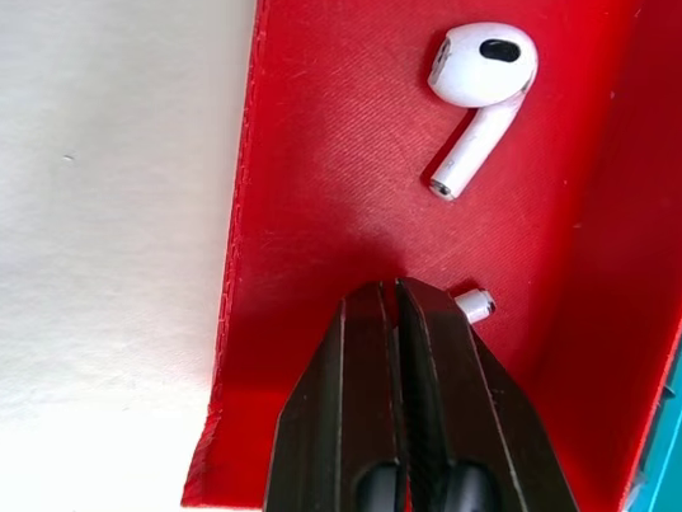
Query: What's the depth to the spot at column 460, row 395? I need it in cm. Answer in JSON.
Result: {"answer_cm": 6}
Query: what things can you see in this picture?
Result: there's a white earbud, a white stem mostly hidden behind the dark gripper fingers, a red tray, a pale surface and a bit of something teal.
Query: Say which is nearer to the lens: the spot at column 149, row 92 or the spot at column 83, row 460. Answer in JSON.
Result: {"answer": "spot at column 149, row 92"}
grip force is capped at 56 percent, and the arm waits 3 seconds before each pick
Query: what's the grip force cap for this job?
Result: 56 percent
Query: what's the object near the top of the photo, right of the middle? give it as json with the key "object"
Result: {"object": "white wireless earbud"}
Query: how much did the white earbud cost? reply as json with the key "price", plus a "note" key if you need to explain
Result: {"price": null, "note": "can't tell the price from a photo"}
